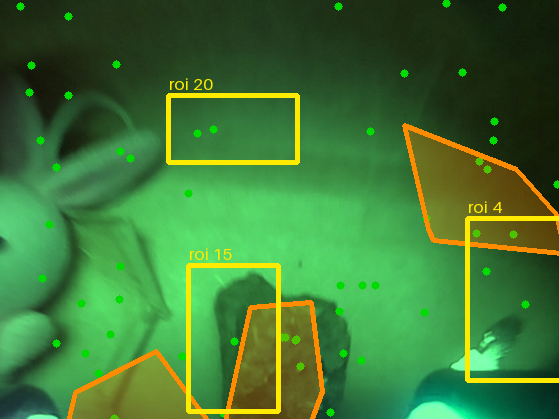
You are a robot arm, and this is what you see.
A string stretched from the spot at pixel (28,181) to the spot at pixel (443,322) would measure 0.110m.
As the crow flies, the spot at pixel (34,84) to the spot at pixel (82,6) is 0.024m.
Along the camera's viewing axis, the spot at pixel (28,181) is 0.101m out.
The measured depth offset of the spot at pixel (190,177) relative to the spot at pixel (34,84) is 0.023m.
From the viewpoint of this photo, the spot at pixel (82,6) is 0.086m away.
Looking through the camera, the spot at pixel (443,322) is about 0.118m away.
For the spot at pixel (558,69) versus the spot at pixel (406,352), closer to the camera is the spot at pixel (558,69).
